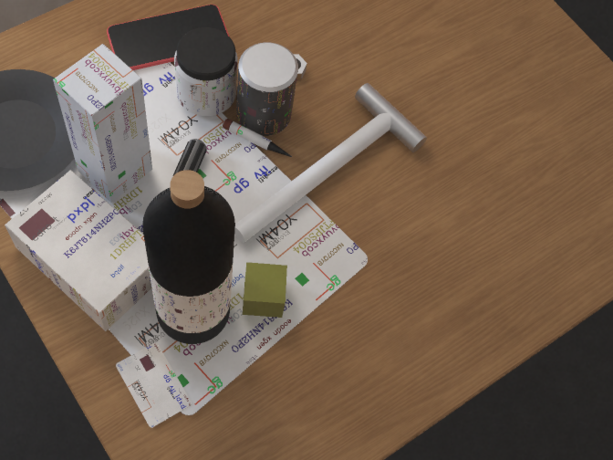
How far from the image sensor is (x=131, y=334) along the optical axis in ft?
3.322

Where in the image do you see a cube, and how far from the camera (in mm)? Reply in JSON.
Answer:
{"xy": [264, 289], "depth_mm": 1002}

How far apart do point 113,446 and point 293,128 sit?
0.470m

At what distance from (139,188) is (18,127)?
17.9 cm

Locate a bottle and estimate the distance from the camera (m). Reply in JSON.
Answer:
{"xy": [190, 258], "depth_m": 0.801}

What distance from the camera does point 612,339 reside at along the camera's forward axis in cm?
195.3

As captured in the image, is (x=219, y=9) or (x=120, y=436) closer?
(x=120, y=436)

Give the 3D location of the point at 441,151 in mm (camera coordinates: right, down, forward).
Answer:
(180, -104, 1167)

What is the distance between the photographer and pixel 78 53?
1.177 metres

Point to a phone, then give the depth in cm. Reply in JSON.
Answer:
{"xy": [160, 35], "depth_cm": 119.0}

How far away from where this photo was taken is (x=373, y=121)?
1.145 meters

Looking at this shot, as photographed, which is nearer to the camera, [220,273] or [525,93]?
[220,273]

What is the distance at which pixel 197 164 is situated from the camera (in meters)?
1.098

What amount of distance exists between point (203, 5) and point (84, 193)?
14.22 inches

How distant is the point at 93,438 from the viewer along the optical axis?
174.3 cm

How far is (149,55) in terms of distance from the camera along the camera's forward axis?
117.4 cm

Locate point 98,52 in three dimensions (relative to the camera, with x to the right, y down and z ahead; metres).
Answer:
(-0.226, -0.193, 0.937)

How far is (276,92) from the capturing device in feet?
3.471

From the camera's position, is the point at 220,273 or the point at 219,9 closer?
the point at 220,273

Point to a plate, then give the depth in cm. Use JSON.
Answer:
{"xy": [6, 131], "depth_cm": 110.7}

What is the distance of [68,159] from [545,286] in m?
0.619
